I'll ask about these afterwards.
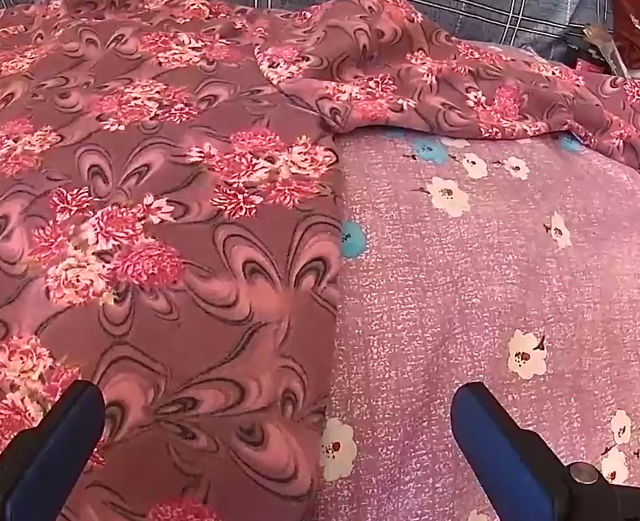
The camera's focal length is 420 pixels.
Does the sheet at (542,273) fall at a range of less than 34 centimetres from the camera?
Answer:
Yes
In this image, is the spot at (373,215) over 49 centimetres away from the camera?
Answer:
No
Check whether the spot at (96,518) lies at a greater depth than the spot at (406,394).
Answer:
No
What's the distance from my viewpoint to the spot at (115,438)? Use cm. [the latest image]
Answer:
12.1 centimetres
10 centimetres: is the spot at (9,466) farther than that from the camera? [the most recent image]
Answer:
No
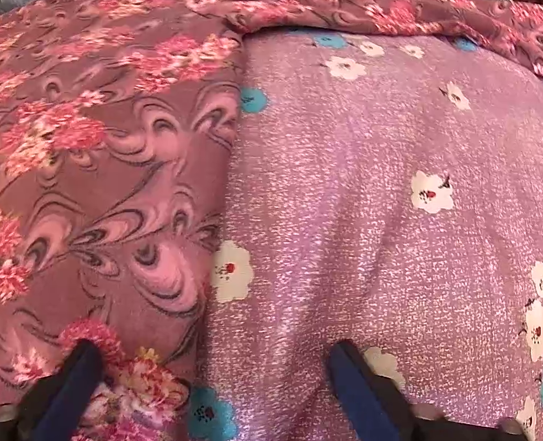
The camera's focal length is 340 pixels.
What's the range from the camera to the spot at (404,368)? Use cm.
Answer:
10.3 centimetres
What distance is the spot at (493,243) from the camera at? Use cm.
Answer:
13.3 centimetres
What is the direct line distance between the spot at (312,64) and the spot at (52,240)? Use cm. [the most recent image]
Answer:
17.1 centimetres
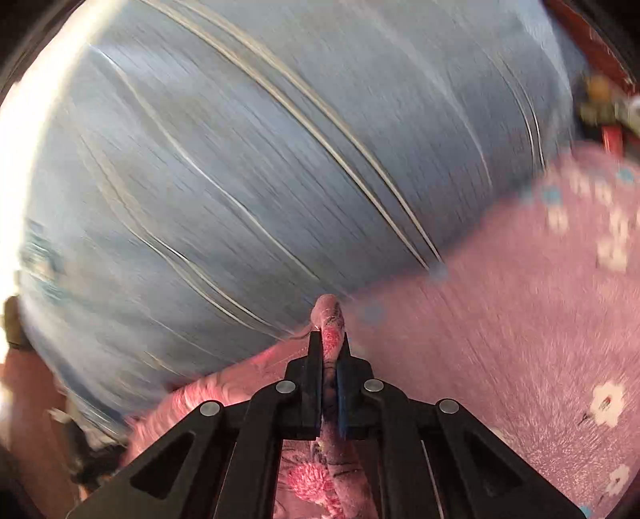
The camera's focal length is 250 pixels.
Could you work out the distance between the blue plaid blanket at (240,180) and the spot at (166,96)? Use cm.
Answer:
8.8 centimetres
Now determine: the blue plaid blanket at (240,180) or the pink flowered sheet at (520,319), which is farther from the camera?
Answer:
The blue plaid blanket
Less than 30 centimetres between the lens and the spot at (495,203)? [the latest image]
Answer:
Yes
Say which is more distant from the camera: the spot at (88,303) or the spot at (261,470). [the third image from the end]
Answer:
The spot at (88,303)
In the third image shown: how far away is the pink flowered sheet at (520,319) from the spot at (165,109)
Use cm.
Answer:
26.2 centimetres
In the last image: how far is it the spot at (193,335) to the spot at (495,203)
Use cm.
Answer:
29.3 centimetres
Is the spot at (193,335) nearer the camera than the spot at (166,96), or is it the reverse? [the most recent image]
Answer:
The spot at (166,96)
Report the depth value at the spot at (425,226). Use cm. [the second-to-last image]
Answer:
13.3 centimetres
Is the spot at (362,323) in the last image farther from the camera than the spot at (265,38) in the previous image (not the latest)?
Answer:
No
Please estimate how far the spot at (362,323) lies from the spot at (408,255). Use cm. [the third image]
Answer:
6.1 centimetres
